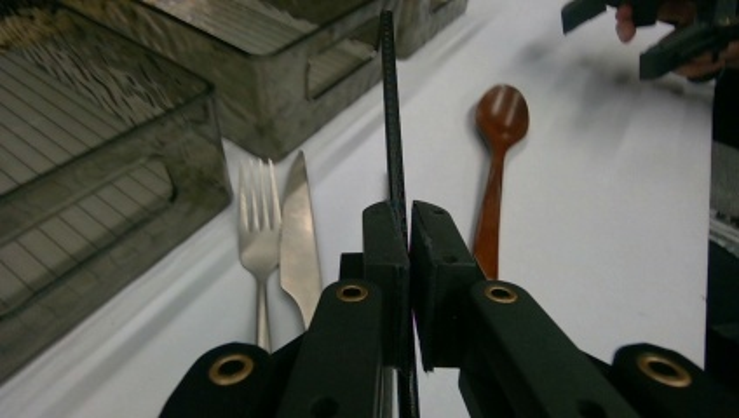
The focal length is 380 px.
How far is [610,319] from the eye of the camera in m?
0.21

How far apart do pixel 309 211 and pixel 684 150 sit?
1.022 ft

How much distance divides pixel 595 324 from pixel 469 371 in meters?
0.17

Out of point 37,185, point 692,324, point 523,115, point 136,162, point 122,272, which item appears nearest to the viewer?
point 37,185

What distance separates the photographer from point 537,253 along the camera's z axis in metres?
0.23

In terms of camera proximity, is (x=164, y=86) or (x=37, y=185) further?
(x=164, y=86)

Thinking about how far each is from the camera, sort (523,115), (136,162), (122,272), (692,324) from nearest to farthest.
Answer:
(136,162) → (122,272) → (692,324) → (523,115)

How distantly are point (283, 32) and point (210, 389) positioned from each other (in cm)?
36.5

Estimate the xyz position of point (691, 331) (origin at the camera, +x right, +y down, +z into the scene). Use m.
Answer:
(0.177, 0.067, 0.206)

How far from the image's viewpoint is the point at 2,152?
0.23 m

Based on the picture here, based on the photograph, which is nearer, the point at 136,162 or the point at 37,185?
the point at 37,185

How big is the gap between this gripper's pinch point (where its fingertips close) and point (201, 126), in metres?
0.12

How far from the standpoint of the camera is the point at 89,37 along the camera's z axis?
21.0 cm

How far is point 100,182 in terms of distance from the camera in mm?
145

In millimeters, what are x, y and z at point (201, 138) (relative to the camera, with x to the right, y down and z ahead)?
(-80, -34, 179)

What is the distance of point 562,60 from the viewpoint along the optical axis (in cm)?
38.3

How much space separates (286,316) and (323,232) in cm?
5.5

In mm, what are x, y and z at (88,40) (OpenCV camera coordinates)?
(-161, -97, 215)

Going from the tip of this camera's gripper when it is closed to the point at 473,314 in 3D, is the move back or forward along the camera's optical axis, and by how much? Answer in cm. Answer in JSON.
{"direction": "back", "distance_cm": 4.6}

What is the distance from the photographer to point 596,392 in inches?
1.84

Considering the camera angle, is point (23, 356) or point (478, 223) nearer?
point (23, 356)

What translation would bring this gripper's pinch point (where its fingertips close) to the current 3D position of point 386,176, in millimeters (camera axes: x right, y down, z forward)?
(2, -29, 142)

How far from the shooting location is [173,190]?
0.18 metres

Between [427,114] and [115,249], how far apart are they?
0.23 metres

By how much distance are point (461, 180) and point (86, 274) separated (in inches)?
8.50

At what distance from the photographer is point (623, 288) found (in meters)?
0.22

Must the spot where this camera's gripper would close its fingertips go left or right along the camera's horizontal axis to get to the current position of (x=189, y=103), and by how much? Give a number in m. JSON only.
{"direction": "left", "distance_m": 0.088}
